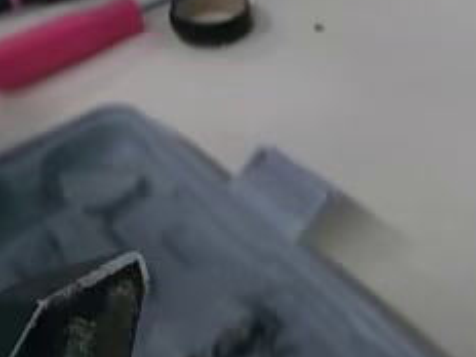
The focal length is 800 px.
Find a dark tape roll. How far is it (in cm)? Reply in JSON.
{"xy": [212, 15], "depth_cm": 40.5}
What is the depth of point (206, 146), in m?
0.33
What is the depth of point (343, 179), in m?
0.30
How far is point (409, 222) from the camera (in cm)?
28.3
